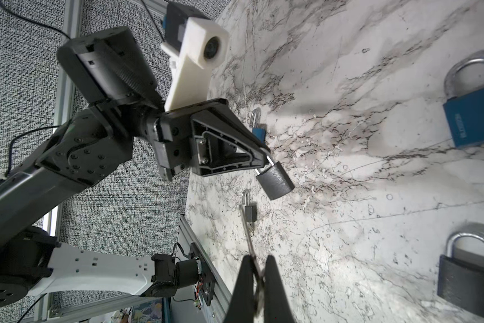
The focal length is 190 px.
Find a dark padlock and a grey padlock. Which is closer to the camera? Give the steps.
Dark padlock: pixel (470, 286), depth ≈ 12.8 cm
Grey padlock: pixel (274, 181), depth ≈ 17.7 cm
Comparison: 12.8 < 17.7
Closer to the camera: dark padlock
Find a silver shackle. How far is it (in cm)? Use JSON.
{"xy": [477, 58], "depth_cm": 14.3}
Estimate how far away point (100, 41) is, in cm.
17.4
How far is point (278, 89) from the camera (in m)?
0.34
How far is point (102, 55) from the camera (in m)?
0.18
